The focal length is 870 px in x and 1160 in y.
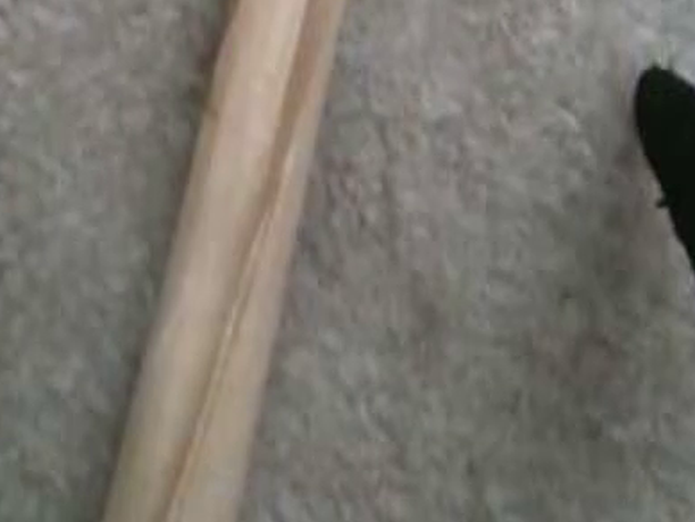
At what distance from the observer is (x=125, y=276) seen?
116 millimetres

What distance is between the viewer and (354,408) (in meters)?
0.121

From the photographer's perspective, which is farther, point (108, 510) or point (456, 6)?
point (456, 6)

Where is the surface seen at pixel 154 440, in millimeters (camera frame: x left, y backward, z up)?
(23, -105, -16)

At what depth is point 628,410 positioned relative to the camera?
5.00 inches

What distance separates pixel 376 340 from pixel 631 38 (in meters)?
0.051

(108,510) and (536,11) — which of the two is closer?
(108,510)

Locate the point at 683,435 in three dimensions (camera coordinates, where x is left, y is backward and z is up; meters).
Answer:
(-0.046, -0.128, -0.017)

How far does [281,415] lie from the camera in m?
0.119

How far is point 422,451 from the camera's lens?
122 millimetres

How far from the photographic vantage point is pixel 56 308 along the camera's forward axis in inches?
4.50

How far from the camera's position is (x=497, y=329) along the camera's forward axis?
0.410ft

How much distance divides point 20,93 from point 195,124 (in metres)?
0.025

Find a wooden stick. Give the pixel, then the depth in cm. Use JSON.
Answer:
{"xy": [267, 188], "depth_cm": 11.0}

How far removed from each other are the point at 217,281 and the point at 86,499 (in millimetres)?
29

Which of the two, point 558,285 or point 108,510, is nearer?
point 108,510

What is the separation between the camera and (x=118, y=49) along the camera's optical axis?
0.387ft

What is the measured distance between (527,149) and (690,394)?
0.033 m
